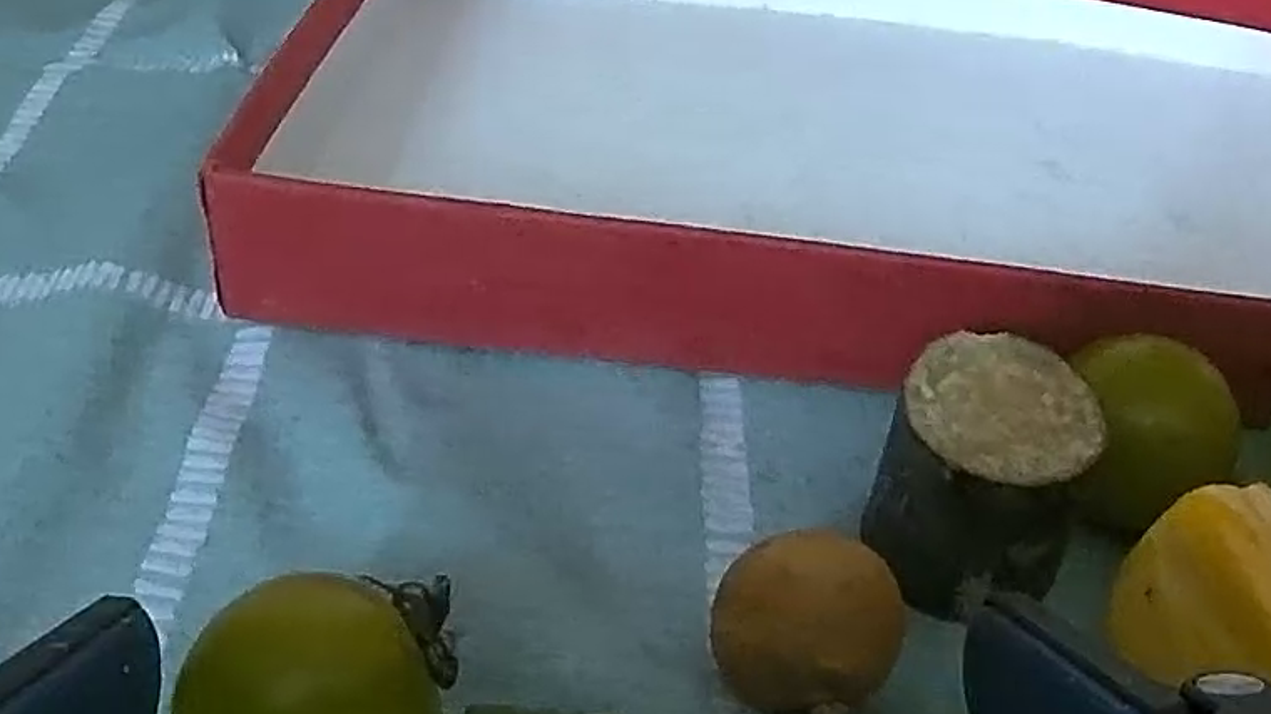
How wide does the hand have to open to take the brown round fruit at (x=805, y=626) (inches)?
Approximately 1 in.
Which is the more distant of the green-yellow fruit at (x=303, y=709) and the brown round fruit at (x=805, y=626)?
The brown round fruit.
